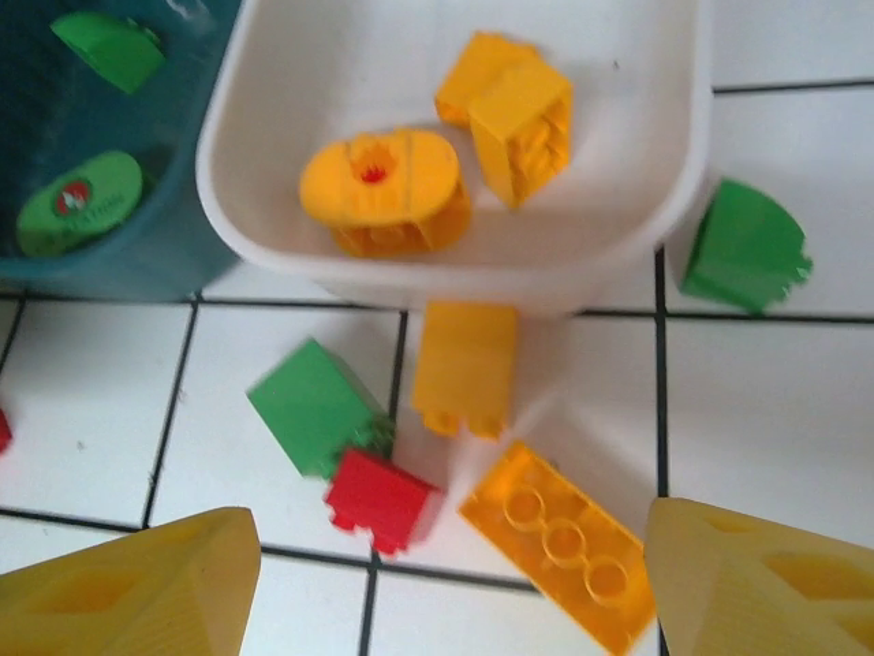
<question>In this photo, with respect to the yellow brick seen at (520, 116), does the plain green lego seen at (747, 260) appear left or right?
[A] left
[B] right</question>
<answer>B</answer>
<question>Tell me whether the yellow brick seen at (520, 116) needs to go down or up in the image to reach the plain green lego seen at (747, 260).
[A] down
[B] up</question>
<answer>A</answer>
